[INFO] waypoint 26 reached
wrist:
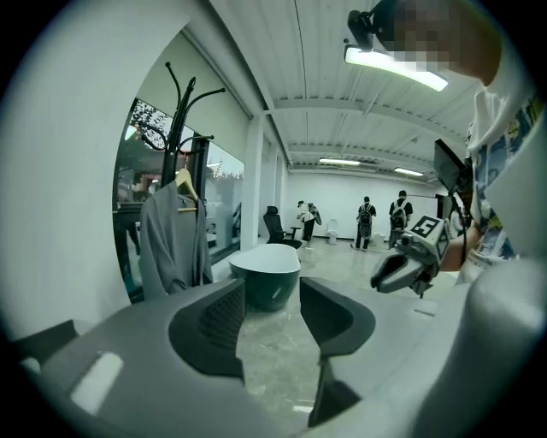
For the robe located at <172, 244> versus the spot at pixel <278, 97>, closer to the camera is the robe located at <172, 244>.
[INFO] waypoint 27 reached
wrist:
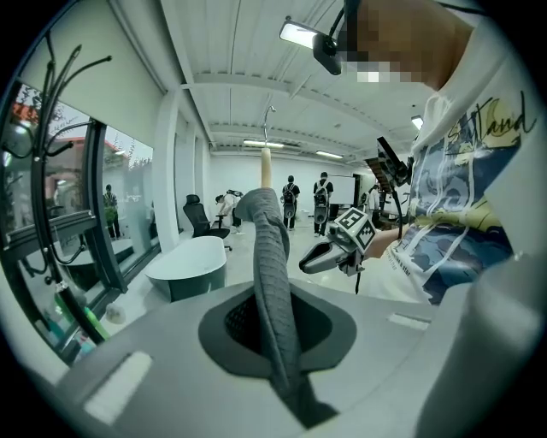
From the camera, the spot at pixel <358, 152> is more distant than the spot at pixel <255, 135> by 0.96 meters.
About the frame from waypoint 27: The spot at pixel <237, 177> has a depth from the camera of 4.29 meters.
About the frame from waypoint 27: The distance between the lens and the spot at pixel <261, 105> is 2.06 meters.
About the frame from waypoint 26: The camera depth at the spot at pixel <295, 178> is 4.58 meters.
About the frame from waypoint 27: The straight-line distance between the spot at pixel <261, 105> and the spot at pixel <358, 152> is 4.00 meters.
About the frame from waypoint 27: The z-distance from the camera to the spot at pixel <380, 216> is 3.83 meters.
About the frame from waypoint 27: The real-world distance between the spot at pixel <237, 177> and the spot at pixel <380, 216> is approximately 5.24 meters.
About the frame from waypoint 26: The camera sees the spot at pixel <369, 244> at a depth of 3.57 meters.
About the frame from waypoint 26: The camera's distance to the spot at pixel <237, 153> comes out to 1.57 meters.
